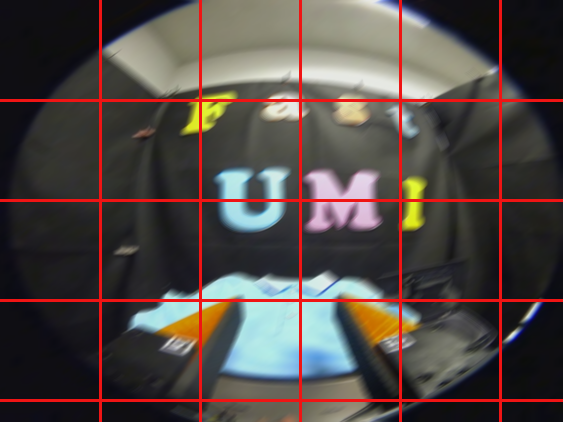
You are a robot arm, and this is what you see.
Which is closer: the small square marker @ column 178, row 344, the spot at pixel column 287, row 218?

the small square marker @ column 178, row 344

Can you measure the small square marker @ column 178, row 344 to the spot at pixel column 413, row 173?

around 46.5 inches

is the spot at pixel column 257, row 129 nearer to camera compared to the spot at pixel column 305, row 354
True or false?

false

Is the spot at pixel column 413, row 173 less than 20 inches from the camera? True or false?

false

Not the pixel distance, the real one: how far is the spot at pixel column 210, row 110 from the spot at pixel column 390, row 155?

around 40.5 inches

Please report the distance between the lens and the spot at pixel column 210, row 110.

around 34.7 inches

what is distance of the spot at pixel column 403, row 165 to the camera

around 34.8 inches

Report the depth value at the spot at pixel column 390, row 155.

around 35.0 inches

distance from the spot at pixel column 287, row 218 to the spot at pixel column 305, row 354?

around 28.5 inches

